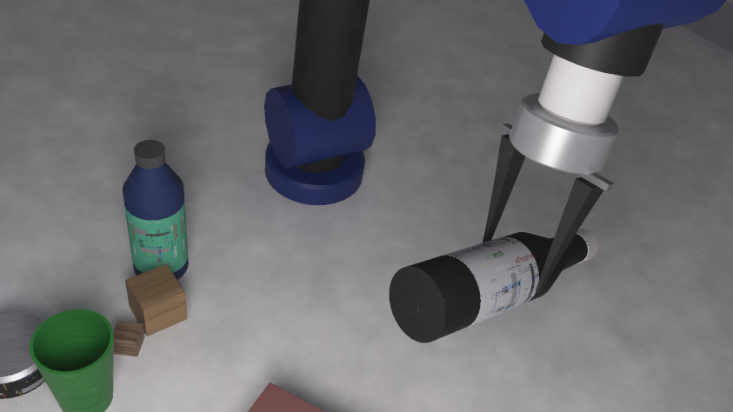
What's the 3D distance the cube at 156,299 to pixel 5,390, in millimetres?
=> 161 mm
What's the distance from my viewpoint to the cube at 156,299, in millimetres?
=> 757 mm
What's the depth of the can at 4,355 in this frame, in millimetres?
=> 700 mm
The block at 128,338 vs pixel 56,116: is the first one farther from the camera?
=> no
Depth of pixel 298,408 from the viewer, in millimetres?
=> 674 mm
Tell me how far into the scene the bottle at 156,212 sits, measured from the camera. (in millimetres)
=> 752 mm
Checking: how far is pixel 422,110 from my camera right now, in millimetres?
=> 1134 mm
